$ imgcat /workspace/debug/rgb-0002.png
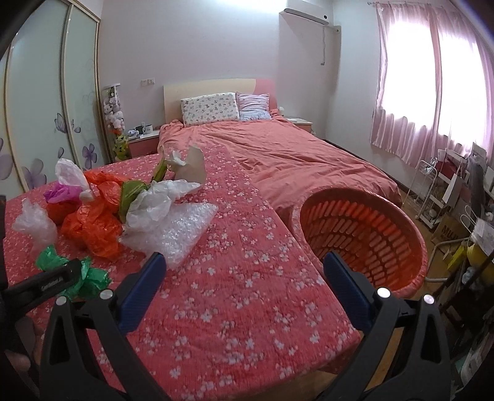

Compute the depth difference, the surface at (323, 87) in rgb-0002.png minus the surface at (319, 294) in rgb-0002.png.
about 231.6 cm
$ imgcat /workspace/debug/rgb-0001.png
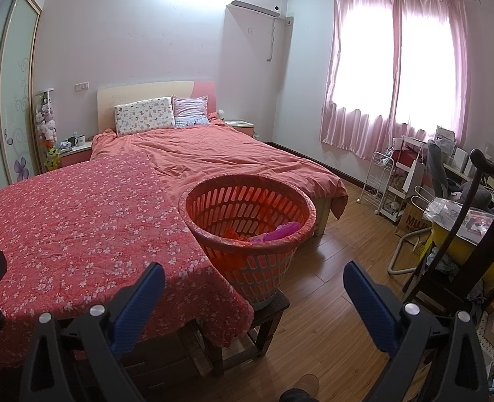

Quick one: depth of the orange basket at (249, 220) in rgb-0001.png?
about 59.1 cm
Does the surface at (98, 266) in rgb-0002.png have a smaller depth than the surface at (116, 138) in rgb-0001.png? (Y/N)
Y
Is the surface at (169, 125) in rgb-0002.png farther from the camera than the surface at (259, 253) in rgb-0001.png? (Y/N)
Y
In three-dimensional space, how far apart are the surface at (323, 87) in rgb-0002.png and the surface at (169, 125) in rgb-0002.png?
about 242.2 cm
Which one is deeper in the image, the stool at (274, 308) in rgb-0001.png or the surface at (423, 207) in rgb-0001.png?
the surface at (423, 207) in rgb-0001.png
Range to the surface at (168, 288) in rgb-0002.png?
about 17.6 cm
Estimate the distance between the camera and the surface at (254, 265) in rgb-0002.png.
about 20.7 cm
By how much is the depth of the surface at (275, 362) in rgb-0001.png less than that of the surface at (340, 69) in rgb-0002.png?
146.1 cm
